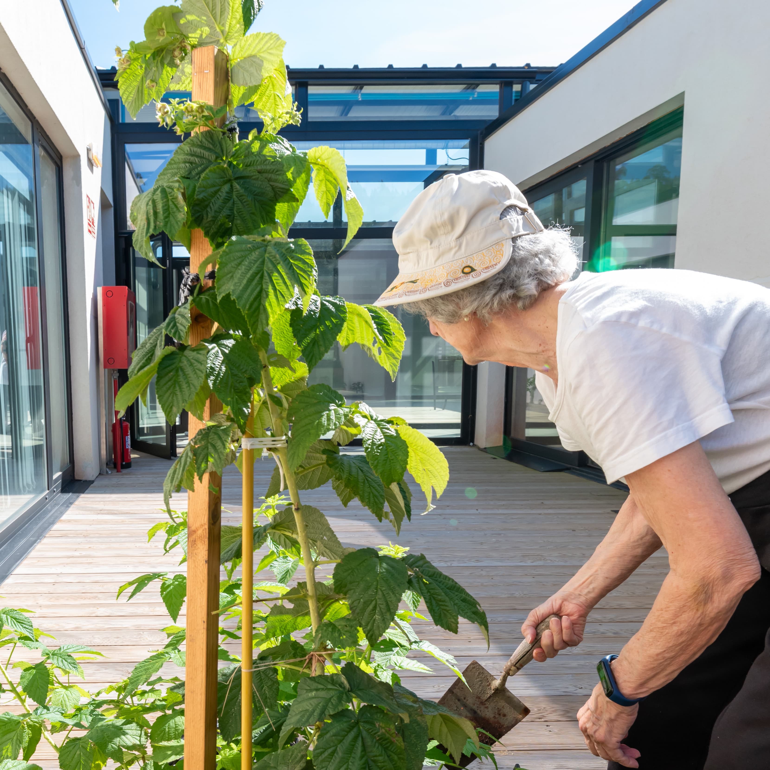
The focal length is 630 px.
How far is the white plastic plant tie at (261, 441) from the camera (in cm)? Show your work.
Edge pixels: (240, 443), (287, 442)
Physical size ≈ 6.5 cm
Size in the image = √((287 - 240)² + (443 - 442)²) = 47 px
Depth = focal length · physical size / size in the image = 630 · 6.5 / 47 = 87.1 cm
